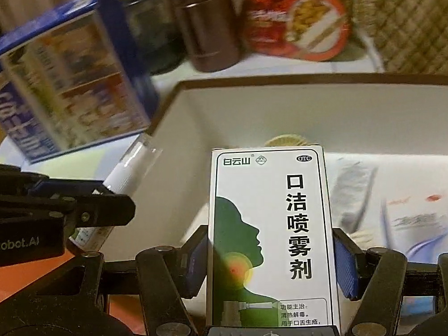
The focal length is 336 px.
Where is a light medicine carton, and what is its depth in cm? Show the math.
Position in the image: (272, 234)
Endpoints: (208, 235), (332, 238)
Size in the image = √((332 − 208)² + (238 − 235)²) = 124 px
True size ≈ 4.8 cm
Distance from the camera = focal length × true size / size in the image = 336 × 4.8 / 124 = 13.0 cm
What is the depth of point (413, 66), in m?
0.608
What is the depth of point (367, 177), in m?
0.374
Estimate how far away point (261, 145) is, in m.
0.419
